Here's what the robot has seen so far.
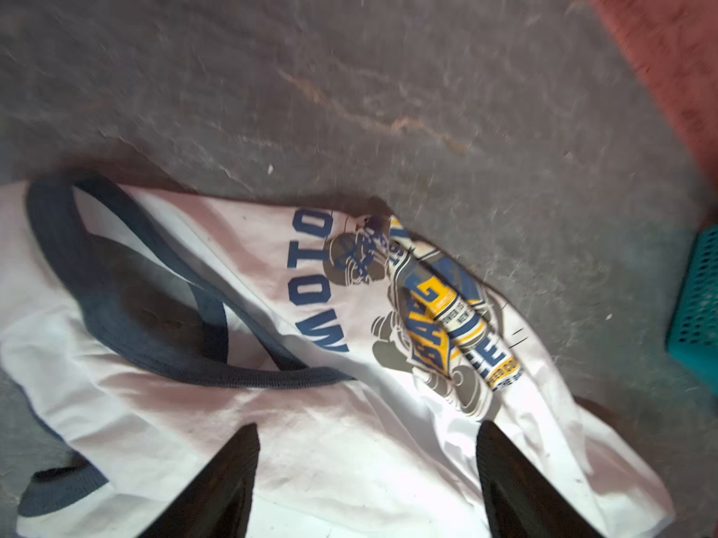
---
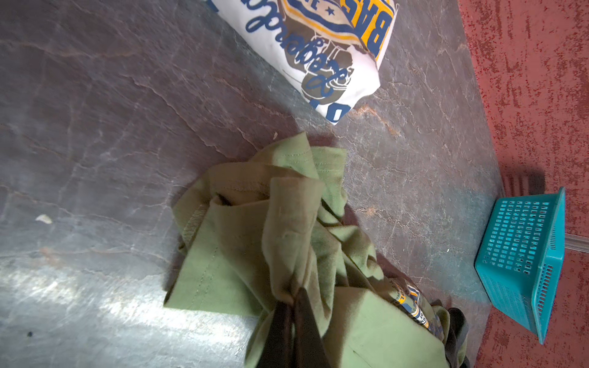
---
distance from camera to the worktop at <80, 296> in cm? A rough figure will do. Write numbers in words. Twelve centimetres.
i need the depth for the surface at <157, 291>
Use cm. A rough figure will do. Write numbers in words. Fourteen centimetres.
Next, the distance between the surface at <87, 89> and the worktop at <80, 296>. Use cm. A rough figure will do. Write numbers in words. Eleven centimetres.
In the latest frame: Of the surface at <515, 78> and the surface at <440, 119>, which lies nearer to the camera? The surface at <440, 119>.
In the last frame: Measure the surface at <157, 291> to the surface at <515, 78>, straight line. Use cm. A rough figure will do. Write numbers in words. Sixty-two centimetres.
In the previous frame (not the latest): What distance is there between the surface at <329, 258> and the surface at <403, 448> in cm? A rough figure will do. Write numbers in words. Thirteen centimetres.
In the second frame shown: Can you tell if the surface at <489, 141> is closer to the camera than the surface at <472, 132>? No.
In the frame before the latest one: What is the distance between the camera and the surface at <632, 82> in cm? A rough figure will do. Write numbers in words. Thirty-eight centimetres.
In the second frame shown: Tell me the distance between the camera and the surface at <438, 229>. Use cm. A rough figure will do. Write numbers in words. Thirty-seven centimetres.
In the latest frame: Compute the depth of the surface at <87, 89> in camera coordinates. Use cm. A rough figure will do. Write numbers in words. Eleven centimetres.
